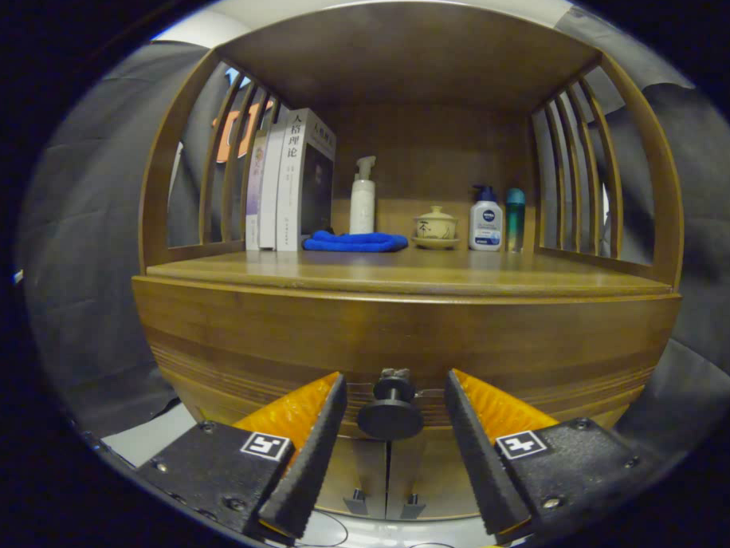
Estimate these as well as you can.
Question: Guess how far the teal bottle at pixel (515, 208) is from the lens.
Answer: roughly 0.416m

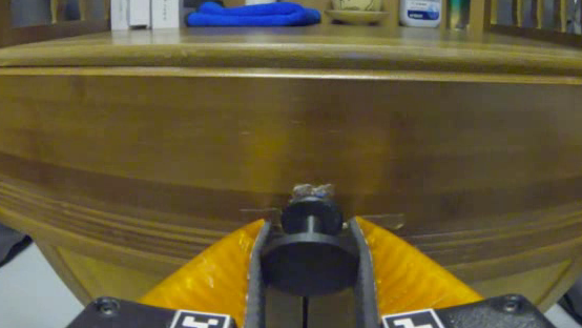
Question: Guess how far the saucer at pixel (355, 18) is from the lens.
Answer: roughly 0.379m

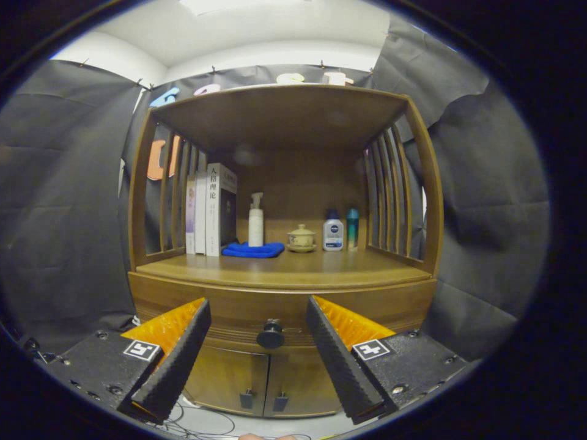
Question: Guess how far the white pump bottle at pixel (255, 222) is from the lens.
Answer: roughly 0.561m

